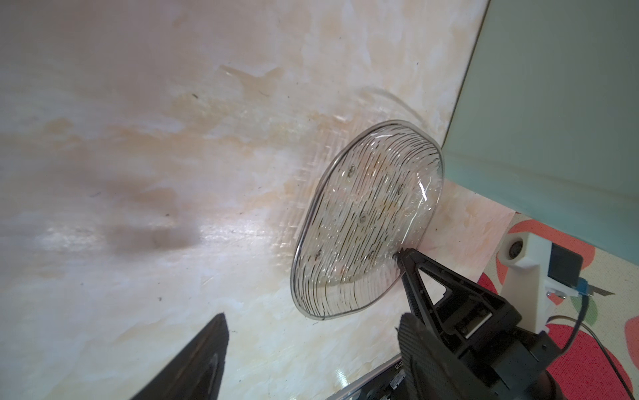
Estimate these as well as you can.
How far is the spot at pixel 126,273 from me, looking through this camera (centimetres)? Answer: Depth: 10.1 cm.
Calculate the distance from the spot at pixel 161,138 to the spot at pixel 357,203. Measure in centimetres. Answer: approx 12.9 cm
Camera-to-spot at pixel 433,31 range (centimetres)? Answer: About 15.2 cm from the camera.
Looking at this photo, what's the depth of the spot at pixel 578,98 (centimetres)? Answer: I'd estimate 13.5 cm.
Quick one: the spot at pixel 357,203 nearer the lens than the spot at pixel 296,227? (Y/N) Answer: N
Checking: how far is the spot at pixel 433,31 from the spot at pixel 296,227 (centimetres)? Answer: Roughly 15.5 cm.
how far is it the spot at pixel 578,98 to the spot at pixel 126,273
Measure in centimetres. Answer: Approximately 26.2 cm.
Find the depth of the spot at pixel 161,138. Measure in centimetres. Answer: Close to 9.0 cm.
